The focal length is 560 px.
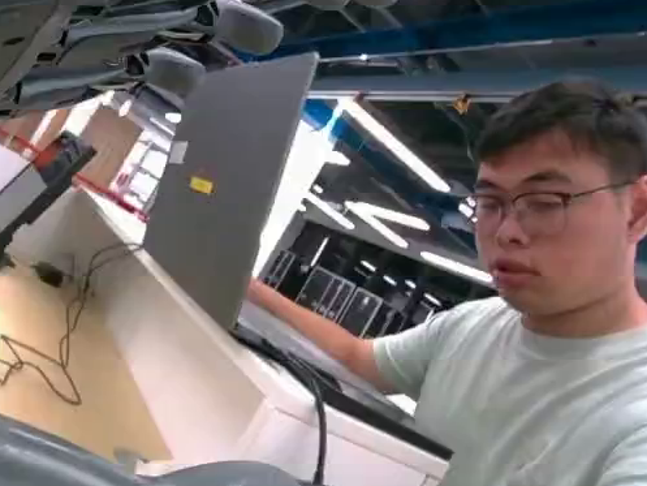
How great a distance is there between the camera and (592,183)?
1.717 ft

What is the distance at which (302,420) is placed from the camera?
0.422 meters

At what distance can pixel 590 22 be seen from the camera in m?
2.519

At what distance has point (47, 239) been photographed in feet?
4.678

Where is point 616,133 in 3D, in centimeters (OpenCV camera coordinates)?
(26.0, -9.8, 51.9)

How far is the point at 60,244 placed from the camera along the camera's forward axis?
4.705ft

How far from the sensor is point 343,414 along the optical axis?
444 mm

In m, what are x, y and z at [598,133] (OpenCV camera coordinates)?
(0.244, -0.098, 0.518)

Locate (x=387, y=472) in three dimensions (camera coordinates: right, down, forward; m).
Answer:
(0.052, 0.192, 0.473)

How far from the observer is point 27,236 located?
139.7 centimetres

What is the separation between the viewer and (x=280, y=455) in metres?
0.419

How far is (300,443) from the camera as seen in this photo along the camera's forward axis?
42.4 centimetres

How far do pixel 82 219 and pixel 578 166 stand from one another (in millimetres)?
1248
